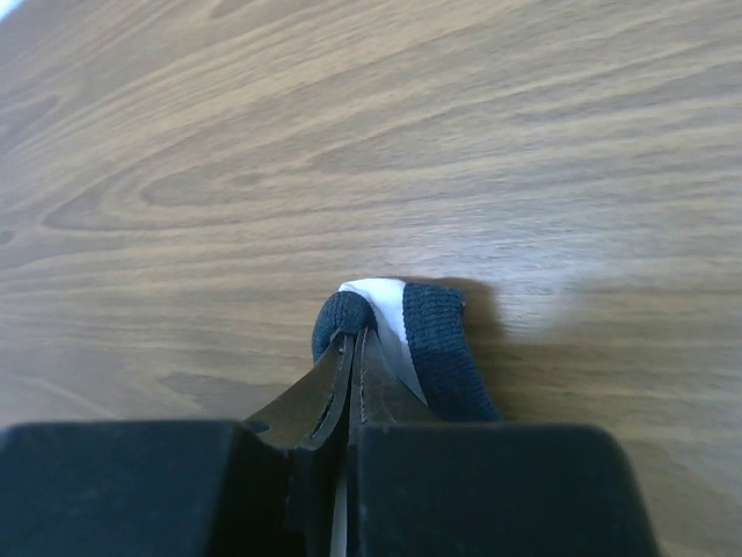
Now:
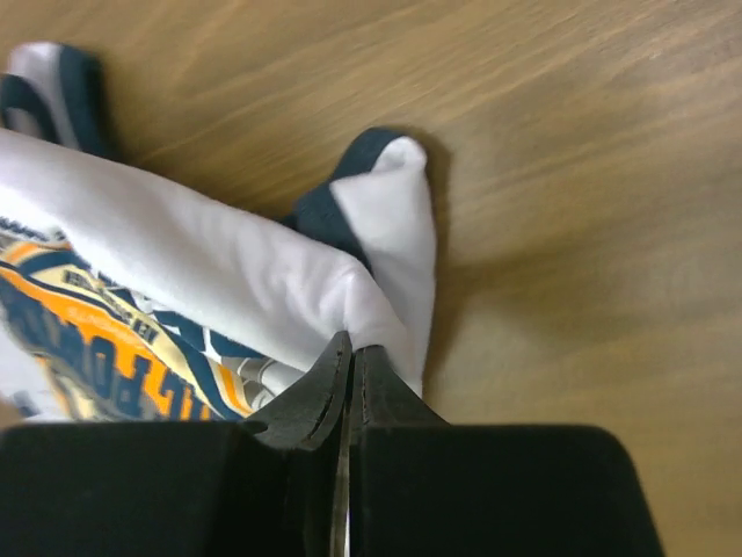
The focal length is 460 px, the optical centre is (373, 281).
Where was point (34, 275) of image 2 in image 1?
out of view
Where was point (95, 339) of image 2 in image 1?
out of view
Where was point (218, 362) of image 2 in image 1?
out of view
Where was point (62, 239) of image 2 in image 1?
out of view
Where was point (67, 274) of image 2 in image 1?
out of view
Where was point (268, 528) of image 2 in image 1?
on the gripper
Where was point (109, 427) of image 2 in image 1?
on the gripper
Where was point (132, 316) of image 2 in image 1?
out of view
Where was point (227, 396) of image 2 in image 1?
out of view
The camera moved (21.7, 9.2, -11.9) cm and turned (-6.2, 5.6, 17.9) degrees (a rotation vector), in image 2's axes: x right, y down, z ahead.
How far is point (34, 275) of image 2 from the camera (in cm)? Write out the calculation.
Same point in image 1: out of view, so can't triangulate
Depth ≈ 19.7 cm
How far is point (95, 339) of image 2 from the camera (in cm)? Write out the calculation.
Same point in image 1: out of view, so can't triangulate
Depth ≈ 19.7 cm
